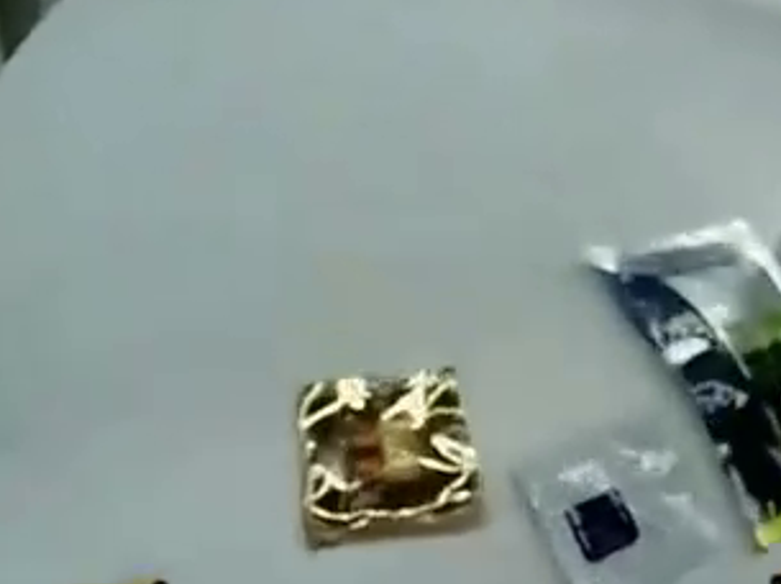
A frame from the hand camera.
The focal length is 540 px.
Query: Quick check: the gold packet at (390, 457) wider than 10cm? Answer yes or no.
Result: no
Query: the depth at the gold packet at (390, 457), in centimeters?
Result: 19.2cm
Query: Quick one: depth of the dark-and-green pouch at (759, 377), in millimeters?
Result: 218mm
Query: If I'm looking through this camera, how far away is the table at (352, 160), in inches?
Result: 11.5in
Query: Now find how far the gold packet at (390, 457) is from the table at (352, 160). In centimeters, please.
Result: 18.2cm
